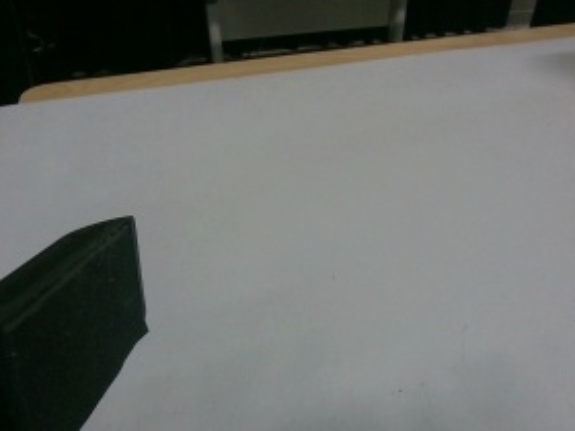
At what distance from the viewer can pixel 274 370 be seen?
185 millimetres

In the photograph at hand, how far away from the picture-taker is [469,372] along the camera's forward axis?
0.18 metres

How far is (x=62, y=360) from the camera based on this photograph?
0.223ft

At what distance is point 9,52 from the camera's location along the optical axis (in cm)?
125.7

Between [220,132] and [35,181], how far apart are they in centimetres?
12.8

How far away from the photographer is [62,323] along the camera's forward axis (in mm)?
68

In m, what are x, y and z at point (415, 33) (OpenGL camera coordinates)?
(0.695, 0.983, -2.367)

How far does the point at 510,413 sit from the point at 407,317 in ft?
0.19

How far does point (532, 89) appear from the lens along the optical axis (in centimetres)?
39.7

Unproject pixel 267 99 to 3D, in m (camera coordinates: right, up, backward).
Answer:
(-0.016, 0.101, -0.390)

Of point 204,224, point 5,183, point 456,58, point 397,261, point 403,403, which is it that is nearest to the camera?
point 403,403

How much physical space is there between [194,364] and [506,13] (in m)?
2.80

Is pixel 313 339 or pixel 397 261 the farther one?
pixel 397 261

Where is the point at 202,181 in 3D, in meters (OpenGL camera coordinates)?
(-0.055, 0.022, -0.296)

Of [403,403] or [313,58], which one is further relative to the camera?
[313,58]

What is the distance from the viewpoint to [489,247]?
0.24 m

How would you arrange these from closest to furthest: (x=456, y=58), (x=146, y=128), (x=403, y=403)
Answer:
(x=403, y=403), (x=146, y=128), (x=456, y=58)

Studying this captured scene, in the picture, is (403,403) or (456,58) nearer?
(403,403)

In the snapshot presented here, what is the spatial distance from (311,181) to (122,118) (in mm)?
178

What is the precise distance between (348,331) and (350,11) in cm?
180.3

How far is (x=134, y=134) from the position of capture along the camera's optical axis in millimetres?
348

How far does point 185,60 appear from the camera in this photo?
1716 mm
